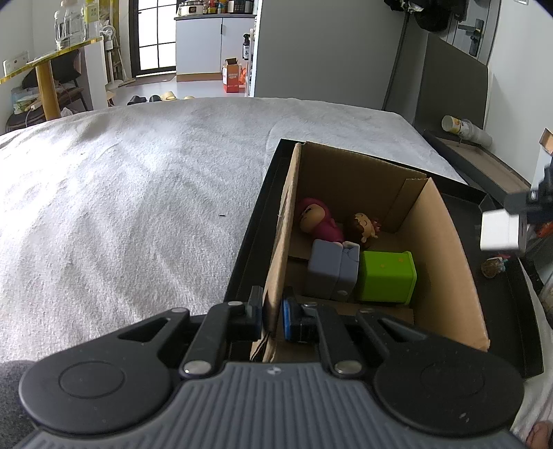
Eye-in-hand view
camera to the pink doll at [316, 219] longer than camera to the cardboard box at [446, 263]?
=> yes
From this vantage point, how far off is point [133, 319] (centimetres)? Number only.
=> 15.1
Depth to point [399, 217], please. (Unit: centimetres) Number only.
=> 22.6
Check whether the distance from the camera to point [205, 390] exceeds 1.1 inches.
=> yes
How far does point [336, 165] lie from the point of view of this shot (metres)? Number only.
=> 0.207
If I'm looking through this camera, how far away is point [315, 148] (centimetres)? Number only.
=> 19.9
